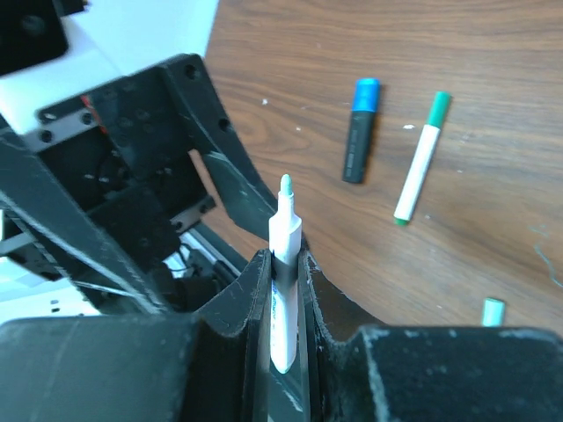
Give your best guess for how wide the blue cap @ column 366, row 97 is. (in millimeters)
Approximately 24 mm.

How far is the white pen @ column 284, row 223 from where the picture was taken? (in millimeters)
Approximately 132 mm.

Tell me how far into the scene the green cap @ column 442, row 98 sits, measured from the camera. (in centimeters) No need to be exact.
Approximately 30 cm.

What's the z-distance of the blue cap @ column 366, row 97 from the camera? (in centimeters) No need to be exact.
Approximately 35 cm.

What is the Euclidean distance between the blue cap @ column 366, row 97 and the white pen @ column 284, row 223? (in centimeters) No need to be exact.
Approximately 26 cm.

